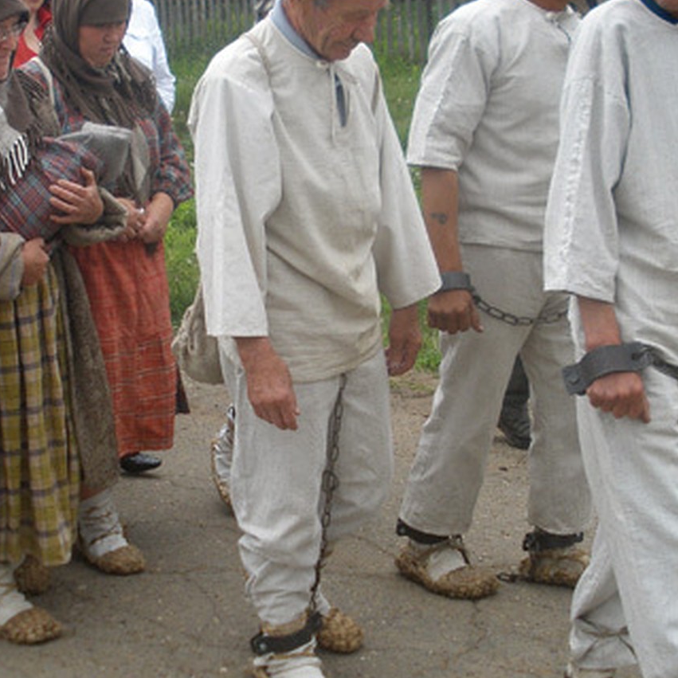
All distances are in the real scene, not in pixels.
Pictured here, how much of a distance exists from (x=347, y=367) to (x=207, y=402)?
293 centimetres

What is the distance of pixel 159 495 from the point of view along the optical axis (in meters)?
5.04

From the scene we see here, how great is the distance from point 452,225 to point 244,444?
3.05ft

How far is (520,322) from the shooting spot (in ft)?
13.0

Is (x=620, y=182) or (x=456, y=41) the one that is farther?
(x=456, y=41)

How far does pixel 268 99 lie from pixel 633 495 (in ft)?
4.02

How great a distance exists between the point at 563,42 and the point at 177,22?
1377 cm

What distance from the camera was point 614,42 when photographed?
2.90m

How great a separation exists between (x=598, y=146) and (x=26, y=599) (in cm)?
220

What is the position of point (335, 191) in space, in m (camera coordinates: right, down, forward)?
(-0.01, -0.36, 3.34)

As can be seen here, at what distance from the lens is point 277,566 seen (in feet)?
11.3

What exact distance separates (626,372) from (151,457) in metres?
2.80

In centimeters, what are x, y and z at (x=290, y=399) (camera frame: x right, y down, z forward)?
(-11, 14, 319)

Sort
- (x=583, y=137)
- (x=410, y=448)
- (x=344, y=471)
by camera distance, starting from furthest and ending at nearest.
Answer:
(x=410, y=448), (x=344, y=471), (x=583, y=137)

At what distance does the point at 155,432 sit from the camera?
4478mm

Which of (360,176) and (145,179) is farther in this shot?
(145,179)

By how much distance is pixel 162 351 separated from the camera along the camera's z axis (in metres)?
4.45

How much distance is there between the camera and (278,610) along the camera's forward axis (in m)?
3.47

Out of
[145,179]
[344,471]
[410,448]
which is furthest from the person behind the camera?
[410,448]

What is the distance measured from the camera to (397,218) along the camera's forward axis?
3.64m

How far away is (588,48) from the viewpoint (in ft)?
9.61

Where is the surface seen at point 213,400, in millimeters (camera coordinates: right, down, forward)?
(-577, 283, 6380)

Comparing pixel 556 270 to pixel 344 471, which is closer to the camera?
pixel 556 270
